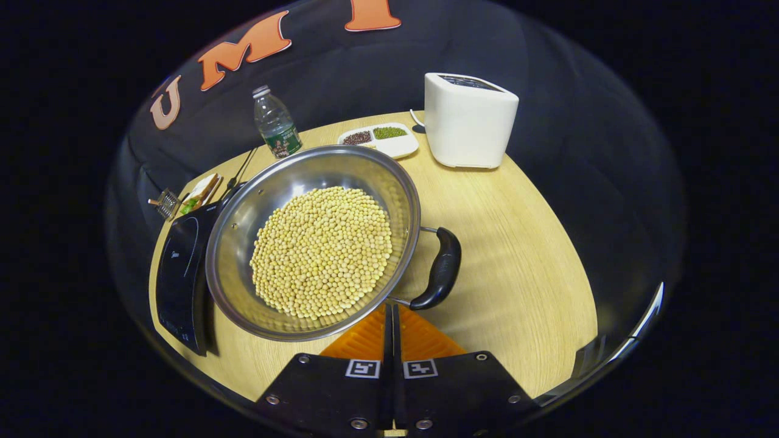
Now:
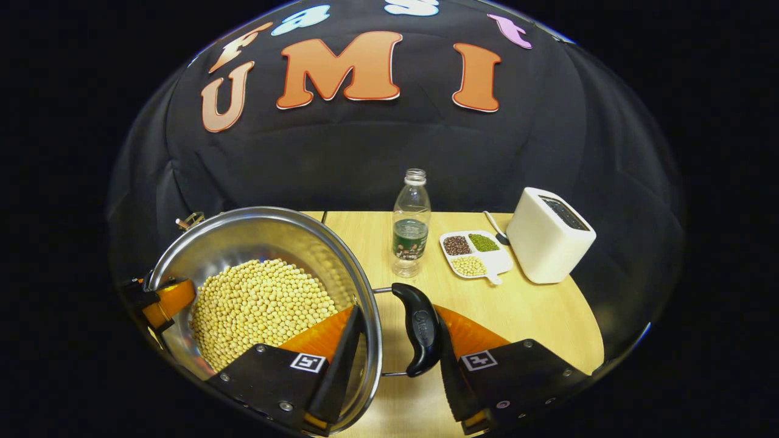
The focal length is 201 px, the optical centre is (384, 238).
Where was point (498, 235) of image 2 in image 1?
[416, 125]
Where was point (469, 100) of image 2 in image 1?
[364, 25]
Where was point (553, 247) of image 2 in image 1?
[441, 112]
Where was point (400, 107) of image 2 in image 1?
[296, 50]
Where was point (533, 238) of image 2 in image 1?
[432, 114]
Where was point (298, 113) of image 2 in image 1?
[218, 87]
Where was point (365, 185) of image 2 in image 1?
hidden
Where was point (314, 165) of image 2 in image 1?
[242, 117]
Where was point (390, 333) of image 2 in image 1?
hidden
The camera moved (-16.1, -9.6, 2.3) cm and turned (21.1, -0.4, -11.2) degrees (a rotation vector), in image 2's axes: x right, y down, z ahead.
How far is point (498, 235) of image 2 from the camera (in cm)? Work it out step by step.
Match in image 1: (416, 125)
Lens distortion: too large to triangulate
Depth ≈ 42.6 cm
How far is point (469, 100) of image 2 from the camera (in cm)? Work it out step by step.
Match in image 1: (364, 25)
Lens distortion: too large to triangulate
Depth ≈ 36.0 cm
